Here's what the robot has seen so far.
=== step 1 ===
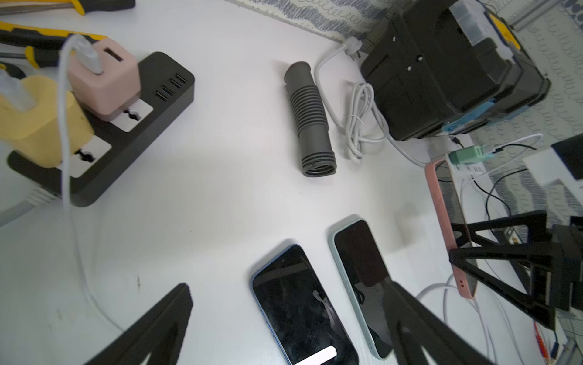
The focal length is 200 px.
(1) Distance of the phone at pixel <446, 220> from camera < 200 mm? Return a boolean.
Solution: False
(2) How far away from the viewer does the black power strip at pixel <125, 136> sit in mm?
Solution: 175
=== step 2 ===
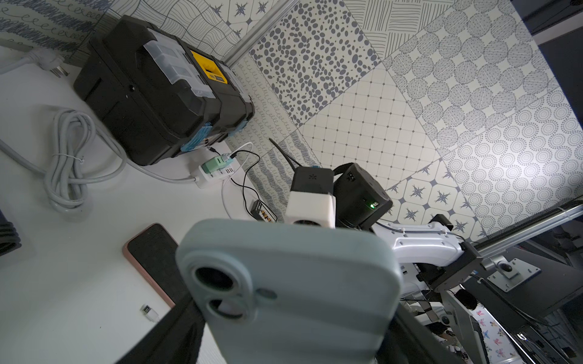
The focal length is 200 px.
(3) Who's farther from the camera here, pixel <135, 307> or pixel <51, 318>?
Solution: pixel <135, 307>
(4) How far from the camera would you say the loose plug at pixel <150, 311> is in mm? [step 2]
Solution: 282
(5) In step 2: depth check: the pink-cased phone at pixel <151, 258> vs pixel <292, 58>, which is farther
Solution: pixel <292, 58>
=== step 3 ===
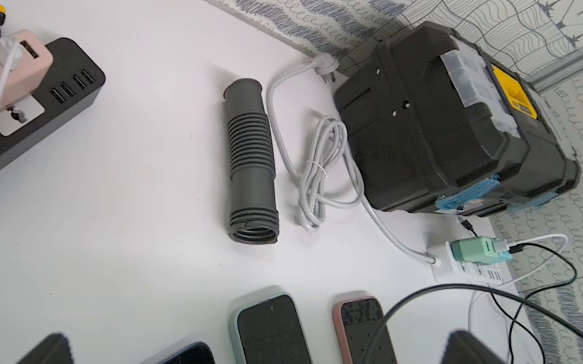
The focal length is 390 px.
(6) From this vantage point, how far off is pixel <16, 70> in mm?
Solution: 211
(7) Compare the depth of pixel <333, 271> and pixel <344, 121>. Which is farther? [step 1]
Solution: pixel <344, 121>
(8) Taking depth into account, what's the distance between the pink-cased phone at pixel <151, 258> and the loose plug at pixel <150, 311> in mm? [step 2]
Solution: 69
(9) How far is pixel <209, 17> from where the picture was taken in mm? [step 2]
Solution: 554
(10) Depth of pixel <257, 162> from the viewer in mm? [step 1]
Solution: 257
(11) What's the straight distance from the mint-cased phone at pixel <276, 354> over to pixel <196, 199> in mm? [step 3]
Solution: 139
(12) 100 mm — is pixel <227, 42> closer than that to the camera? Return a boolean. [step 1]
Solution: False
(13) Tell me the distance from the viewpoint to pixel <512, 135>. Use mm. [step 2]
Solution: 612
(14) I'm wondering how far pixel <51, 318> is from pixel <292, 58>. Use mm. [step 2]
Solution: 774
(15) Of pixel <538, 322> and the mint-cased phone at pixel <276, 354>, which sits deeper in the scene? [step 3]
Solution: pixel <538, 322>
